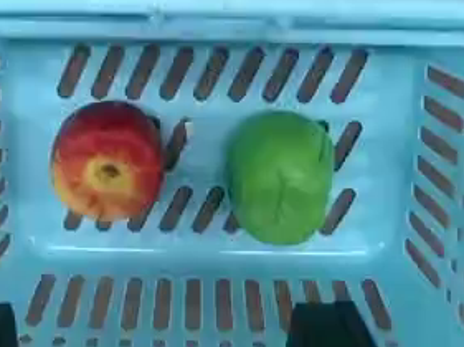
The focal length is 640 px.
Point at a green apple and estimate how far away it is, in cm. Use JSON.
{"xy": [279, 157], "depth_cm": 35.3}
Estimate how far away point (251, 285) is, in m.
0.42
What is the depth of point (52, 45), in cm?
39.8
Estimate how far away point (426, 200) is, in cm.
38.5
